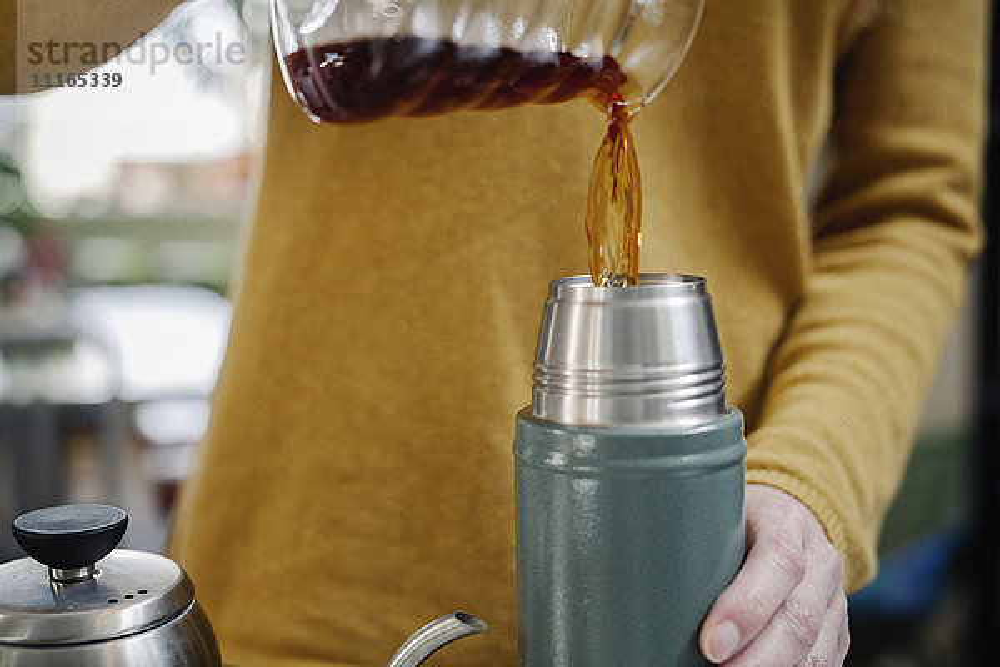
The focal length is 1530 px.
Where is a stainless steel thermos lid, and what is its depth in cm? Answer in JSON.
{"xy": [629, 354], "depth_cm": 58.7}
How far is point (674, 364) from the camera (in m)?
0.590
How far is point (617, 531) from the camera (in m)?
0.589
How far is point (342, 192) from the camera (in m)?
0.828
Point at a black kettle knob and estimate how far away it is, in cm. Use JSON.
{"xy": [70, 536], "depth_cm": 58.2}
